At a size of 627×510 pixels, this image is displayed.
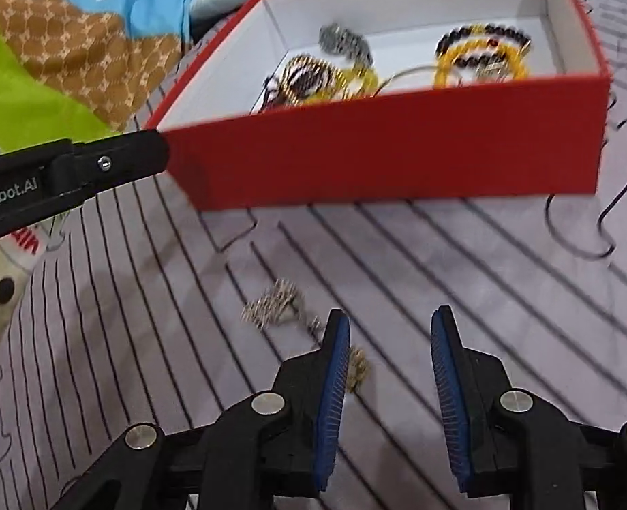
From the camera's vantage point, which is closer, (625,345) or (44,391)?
(625,345)

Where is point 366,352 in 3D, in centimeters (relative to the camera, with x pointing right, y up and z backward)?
(2.1, -4.0, -17.1)

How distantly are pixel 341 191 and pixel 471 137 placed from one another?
0.245 feet

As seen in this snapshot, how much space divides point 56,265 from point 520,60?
0.372 metres

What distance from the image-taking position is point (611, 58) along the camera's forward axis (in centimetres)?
19.7

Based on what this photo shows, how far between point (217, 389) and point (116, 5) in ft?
1.711

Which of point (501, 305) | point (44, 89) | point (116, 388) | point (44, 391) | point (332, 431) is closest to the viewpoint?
point (332, 431)

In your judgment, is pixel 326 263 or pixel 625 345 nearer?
pixel 625 345

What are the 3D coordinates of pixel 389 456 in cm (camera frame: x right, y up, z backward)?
(2.5, -7.6, -14.4)

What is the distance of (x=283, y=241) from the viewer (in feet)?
0.726

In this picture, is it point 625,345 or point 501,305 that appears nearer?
point 625,345

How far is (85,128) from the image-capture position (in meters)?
0.419

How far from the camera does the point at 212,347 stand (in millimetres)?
204

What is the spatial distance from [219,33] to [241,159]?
128 millimetres

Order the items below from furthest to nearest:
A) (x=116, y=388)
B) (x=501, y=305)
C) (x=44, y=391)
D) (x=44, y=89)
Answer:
(x=44, y=89)
(x=44, y=391)
(x=116, y=388)
(x=501, y=305)

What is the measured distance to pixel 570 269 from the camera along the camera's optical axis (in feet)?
0.494

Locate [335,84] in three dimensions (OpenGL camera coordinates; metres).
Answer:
(0.013, 0.117, -0.276)

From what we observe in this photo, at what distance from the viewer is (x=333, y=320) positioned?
0.116m

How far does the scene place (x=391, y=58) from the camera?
278 millimetres

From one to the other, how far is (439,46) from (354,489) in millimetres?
269

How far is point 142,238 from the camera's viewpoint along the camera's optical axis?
0.272m

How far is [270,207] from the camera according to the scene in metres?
0.239

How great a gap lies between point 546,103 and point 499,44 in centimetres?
12.8
